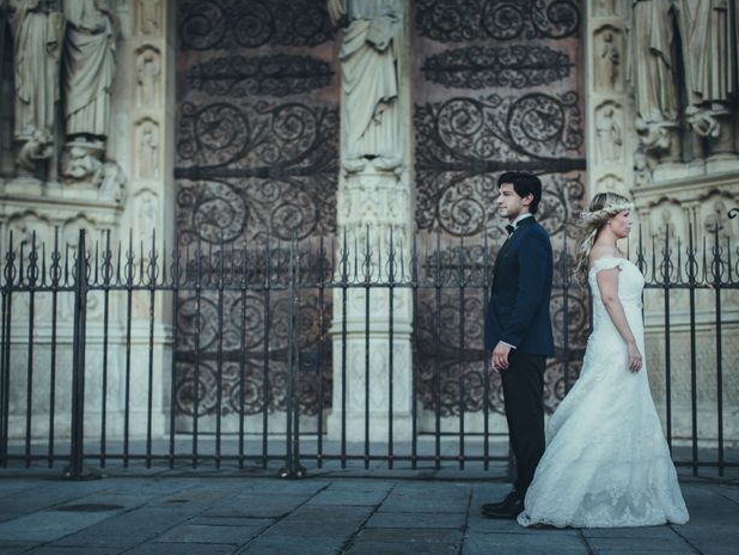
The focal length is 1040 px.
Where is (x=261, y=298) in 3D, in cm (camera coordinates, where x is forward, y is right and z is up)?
(1185, -123, -24)

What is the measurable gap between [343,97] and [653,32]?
3.23 metres

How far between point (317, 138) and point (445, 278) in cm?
217

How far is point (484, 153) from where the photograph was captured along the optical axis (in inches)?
463

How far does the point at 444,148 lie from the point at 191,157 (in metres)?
2.90

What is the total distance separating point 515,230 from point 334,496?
6.76 feet

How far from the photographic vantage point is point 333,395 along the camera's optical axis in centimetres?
1119

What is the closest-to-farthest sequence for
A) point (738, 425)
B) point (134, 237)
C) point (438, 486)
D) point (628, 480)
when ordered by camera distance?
1. point (628, 480)
2. point (438, 486)
3. point (738, 425)
4. point (134, 237)

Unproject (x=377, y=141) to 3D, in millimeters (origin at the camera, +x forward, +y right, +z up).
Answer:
(10952, 82, 1425)

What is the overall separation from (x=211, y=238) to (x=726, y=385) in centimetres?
567

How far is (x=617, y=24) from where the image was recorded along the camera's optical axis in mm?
11126

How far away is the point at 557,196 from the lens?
11626 mm

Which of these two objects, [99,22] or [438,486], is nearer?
[438,486]

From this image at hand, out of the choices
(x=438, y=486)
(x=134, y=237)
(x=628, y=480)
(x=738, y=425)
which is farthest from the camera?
(x=134, y=237)

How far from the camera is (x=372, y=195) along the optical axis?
35.9 ft

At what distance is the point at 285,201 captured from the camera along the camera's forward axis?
39.0 ft

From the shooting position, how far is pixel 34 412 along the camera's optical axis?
34.6ft

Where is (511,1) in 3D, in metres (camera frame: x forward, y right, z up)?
(11.89, 1.61, 3.14)

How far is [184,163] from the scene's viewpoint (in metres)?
12.0

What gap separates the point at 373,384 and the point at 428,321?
1222mm

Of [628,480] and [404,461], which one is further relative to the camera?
[404,461]

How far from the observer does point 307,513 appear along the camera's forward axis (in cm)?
577

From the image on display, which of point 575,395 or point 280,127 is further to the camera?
point 280,127
